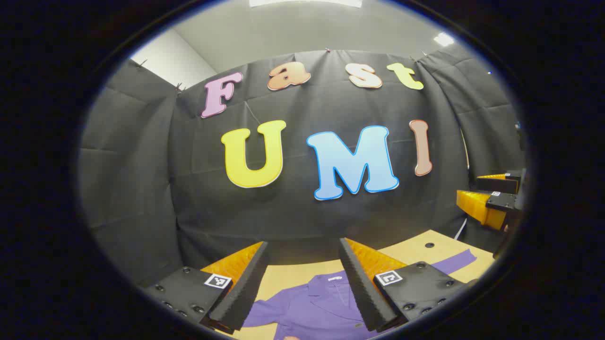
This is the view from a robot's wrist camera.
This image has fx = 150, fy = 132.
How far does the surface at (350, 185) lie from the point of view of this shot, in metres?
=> 0.633 metres
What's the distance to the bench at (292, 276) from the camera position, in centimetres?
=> 51.5 centimetres
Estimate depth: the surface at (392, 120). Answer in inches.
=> 23.8 inches
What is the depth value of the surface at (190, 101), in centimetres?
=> 73.3 centimetres
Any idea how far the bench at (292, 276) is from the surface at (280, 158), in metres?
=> 0.615 metres
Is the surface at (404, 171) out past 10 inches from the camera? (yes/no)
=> yes
